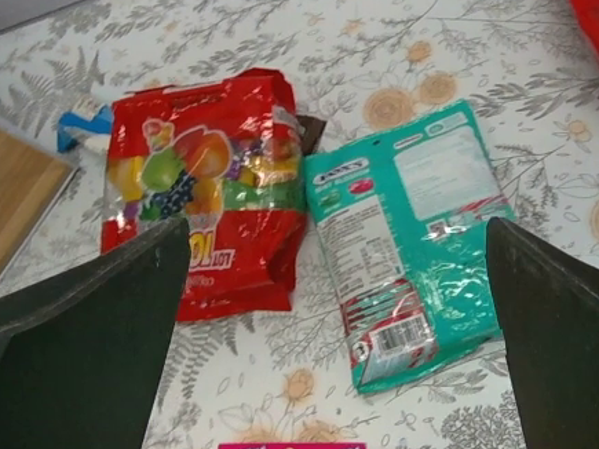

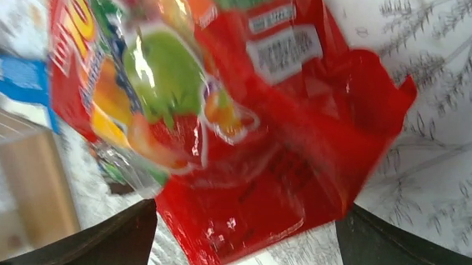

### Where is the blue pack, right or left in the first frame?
right

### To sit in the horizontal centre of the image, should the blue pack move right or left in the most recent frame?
right

